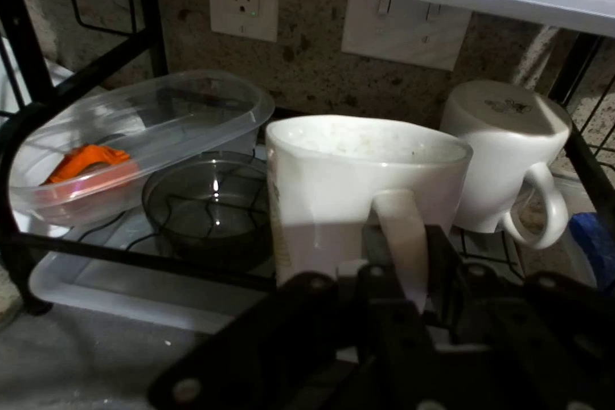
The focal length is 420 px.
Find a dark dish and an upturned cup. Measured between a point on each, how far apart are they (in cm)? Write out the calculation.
Dark dish: pixel (214, 224), depth ≈ 34.6 cm
Upturned cup: pixel (497, 156), depth ≈ 31.5 cm
Offset in the image plane ≈ 22.8 cm
Depth offset = 34.6 - 31.5 = 3.1 cm
Total distance = sqrt(offset in the image plane^2 + depth offset^2) = sqrt(22.8^2 + 3.1^2) = 23.0 cm
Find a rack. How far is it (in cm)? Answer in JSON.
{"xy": [127, 259], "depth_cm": 27.5}
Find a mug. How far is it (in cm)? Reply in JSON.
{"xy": [322, 205], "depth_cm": 17.2}
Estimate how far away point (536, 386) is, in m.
0.074
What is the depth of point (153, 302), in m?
0.289
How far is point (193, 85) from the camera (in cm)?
44.3
